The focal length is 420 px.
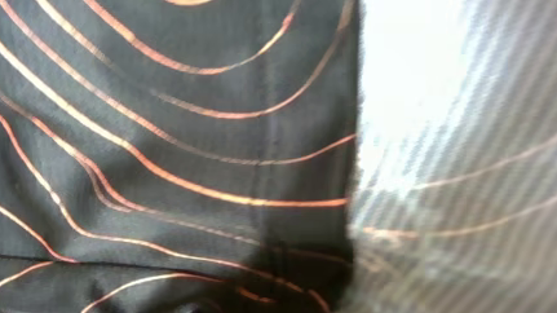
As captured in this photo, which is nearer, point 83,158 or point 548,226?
point 548,226

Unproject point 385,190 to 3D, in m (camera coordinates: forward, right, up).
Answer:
(0.082, 0.021, -0.007)

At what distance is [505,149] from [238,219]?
0.053 metres

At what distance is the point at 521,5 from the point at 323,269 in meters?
0.059

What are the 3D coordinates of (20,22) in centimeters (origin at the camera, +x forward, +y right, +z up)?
(9.1, -5.7, 3.0)

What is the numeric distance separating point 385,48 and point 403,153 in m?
0.019

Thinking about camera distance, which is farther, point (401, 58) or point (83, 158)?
point (83, 158)

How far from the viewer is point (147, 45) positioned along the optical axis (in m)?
0.085

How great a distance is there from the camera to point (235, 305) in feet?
0.320

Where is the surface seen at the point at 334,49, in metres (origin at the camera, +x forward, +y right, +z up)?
(0.077, 0.010, 0.019)

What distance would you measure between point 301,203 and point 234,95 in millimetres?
26

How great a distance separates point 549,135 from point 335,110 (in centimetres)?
3.5

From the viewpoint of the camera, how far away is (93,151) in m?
0.097

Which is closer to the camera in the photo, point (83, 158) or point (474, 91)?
point (474, 91)

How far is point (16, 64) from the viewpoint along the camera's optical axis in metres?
0.095

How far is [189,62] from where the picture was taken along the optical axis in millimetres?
84

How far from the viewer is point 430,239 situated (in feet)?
0.268

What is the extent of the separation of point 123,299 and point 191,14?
0.248 ft

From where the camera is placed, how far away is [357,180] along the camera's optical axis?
0.271ft

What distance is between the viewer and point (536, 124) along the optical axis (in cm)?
6.9

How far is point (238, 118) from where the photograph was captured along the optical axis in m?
0.085
